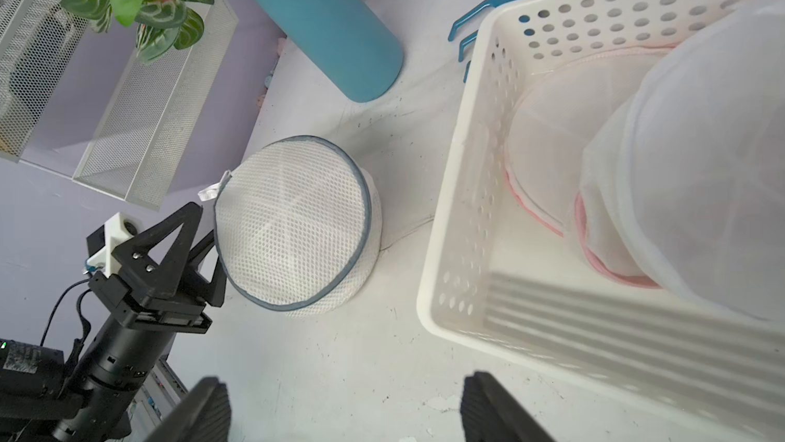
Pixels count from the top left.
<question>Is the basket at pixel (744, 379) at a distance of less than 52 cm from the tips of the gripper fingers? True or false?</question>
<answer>true</answer>
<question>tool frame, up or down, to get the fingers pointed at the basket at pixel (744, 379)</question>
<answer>down</answer>
